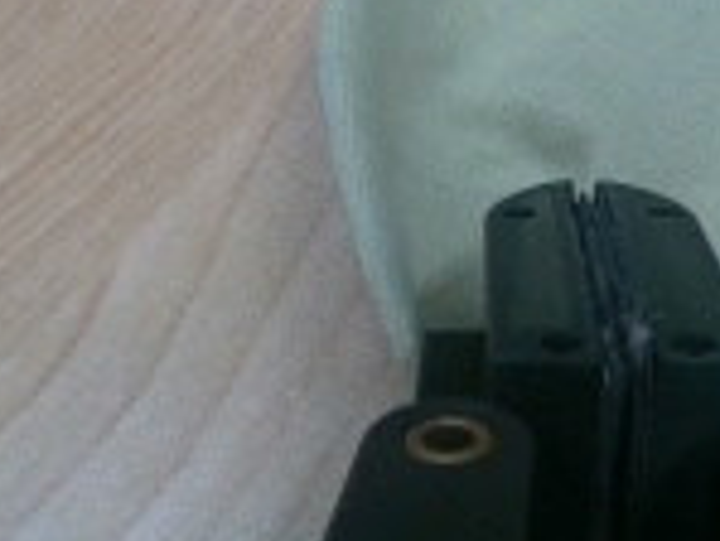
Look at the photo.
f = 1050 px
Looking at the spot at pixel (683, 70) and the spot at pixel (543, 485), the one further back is the spot at pixel (683, 70).
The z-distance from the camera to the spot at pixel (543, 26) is 11 cm.
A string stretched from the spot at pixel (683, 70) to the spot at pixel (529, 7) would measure 2 cm.
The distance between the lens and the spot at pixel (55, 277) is 13 cm.
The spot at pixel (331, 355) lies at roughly 12 cm from the camera.
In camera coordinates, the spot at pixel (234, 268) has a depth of 12 cm.
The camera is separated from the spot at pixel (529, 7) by 11 cm.
